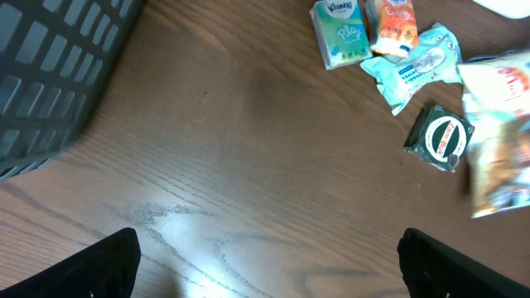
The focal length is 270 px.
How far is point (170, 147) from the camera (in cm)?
30.9
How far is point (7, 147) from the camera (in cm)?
18.2
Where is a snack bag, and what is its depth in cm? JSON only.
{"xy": [389, 12], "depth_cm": 29.0}
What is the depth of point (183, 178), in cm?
31.2
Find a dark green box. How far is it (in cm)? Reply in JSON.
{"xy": [436, 143], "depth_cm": 32.3}
